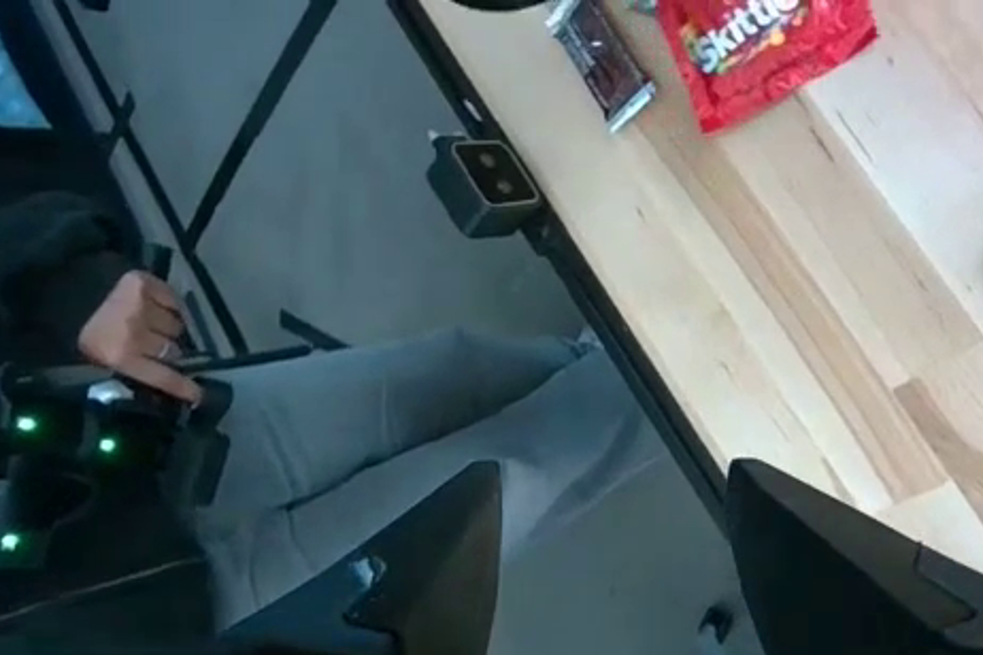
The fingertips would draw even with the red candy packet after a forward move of 24.8cm.
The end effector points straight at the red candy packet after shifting 7.2cm right and 8.8cm up.
